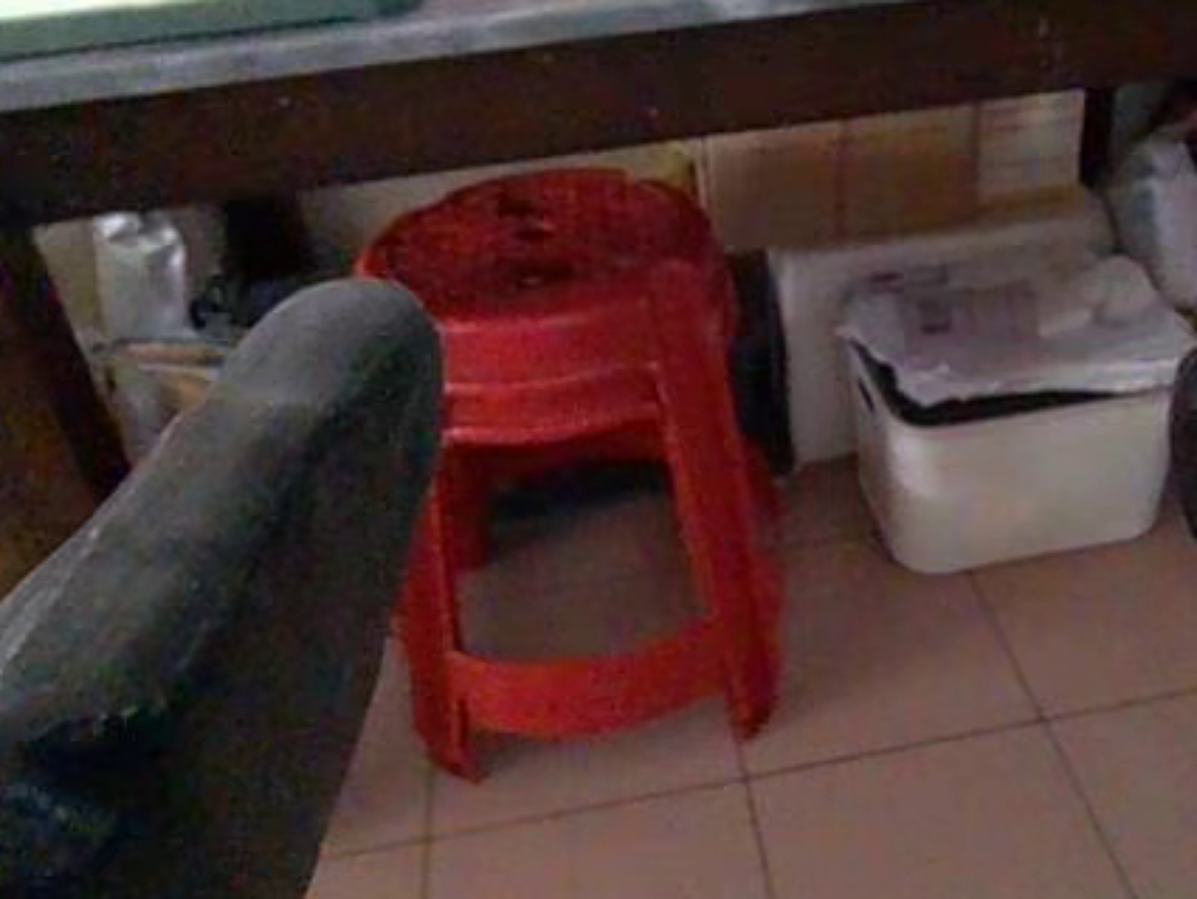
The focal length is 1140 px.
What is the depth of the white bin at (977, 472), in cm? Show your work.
True size: about 31.6 cm
Edges: (861, 458), (1160, 495)
Size in pixels = sqrt((1160 - 861)^2 + (495 - 458)^2) = 301 px
Distance from the camera = focal length * true size / size in pixels = 1140 * 31.6 / 301 = 119.7 cm
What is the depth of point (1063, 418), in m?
1.099
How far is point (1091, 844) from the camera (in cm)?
93.0
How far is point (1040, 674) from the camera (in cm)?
107.6
